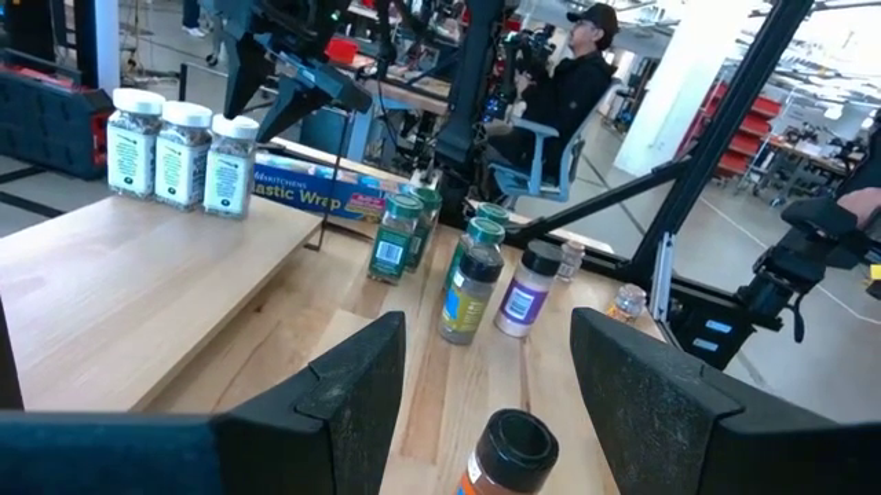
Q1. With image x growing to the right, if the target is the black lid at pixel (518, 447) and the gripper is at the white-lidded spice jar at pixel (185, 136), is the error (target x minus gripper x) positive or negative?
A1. Positive

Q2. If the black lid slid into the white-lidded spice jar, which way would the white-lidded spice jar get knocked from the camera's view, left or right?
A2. Left

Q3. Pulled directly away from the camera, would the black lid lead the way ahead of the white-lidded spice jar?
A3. No

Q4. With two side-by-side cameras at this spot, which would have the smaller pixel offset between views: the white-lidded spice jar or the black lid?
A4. The white-lidded spice jar

